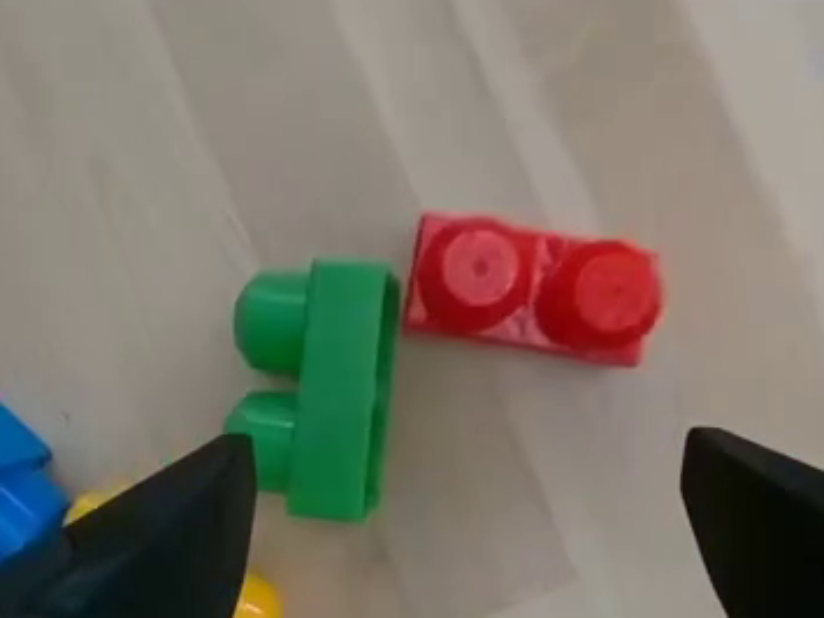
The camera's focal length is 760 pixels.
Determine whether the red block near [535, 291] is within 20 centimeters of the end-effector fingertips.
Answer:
yes
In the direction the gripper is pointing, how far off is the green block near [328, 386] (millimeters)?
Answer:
76 millimeters
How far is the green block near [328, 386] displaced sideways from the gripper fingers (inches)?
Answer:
1.0 inches to the left
